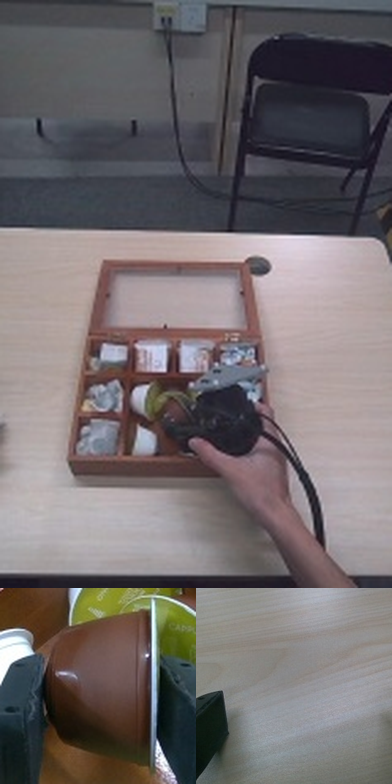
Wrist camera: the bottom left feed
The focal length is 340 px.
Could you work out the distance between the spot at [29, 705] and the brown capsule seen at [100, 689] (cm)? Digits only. 2.0
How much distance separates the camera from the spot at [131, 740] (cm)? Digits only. 8.9
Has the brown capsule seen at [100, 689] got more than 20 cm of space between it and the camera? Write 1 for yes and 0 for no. 0
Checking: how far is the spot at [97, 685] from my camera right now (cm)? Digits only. 9.0
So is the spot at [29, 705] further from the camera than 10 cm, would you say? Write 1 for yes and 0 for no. 0
